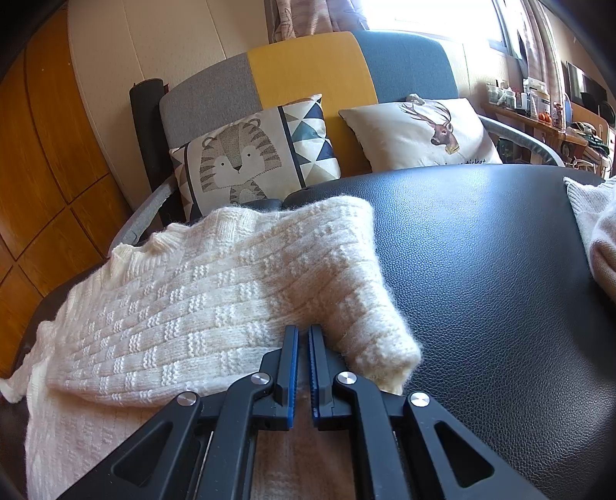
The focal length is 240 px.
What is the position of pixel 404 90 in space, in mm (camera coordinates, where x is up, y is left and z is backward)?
(603, -343, -579)

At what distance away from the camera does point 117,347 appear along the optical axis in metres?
0.135

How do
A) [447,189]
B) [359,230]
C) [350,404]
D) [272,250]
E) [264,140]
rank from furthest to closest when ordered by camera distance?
[264,140] → [447,189] → [272,250] → [359,230] → [350,404]

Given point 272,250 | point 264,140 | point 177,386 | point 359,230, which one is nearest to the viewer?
point 177,386

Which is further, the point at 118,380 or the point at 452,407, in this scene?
the point at 118,380

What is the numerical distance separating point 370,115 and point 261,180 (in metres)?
0.372

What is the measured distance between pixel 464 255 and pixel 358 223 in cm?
9.2

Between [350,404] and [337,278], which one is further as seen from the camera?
[337,278]

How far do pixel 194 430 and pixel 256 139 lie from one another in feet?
2.225

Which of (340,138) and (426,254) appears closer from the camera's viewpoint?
(426,254)

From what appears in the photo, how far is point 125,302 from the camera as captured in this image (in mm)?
180

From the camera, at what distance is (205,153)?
602 millimetres

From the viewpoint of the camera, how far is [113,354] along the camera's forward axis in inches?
5.11

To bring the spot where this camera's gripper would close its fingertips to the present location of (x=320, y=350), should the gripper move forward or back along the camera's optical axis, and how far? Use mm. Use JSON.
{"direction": "back", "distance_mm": 34}

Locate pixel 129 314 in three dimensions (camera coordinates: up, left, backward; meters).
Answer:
(-0.039, 0.151, -0.165)

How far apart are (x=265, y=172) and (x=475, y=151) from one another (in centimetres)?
64.9

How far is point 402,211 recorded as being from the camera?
20.9 centimetres

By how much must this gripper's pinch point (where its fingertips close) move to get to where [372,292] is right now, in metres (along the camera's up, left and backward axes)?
(0.026, -0.031, 0.024)

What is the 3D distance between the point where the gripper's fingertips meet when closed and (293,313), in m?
0.014

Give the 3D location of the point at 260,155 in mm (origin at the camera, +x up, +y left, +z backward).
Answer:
(311, 118, -595)

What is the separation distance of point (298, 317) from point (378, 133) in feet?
2.062

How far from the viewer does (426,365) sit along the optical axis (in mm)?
106

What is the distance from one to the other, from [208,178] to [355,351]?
2.204 feet

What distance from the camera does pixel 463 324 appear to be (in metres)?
0.116

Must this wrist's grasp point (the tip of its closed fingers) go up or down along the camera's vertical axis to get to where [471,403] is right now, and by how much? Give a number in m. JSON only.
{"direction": "down", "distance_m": 0.032}

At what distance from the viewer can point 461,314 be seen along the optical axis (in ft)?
0.396

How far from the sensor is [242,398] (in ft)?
0.213
